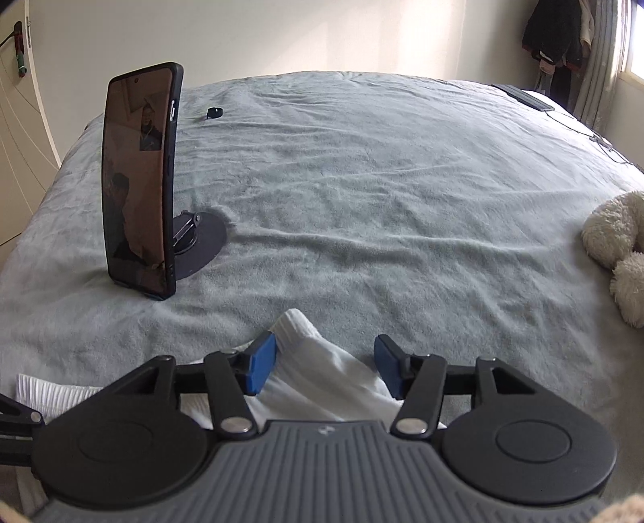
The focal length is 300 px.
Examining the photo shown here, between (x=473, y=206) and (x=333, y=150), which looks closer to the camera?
(x=473, y=206)

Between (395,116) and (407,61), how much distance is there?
3.989 feet

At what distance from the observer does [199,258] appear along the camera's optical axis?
223 millimetres

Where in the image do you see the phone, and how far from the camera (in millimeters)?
(139, 181), 169 millimeters

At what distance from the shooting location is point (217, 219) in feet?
0.843

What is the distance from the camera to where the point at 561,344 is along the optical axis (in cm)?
16.5

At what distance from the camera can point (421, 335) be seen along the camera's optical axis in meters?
0.174

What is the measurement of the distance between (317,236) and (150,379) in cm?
17.4

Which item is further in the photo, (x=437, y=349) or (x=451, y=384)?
(x=437, y=349)

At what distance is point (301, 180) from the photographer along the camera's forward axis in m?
0.300

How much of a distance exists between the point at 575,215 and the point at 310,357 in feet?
1.242

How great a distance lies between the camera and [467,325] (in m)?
0.179

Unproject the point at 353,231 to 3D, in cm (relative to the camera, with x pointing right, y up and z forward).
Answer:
(2.4, 2.9, 24.1)

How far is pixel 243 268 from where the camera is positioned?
8.26 inches

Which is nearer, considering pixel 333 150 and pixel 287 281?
pixel 287 281

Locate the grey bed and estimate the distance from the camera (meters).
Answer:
(361, 181), 0.299 meters

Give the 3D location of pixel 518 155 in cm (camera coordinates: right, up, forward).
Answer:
(32.6, 18.7, 39.9)

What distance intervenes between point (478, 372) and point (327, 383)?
7.3 centimetres

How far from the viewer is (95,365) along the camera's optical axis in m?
0.149
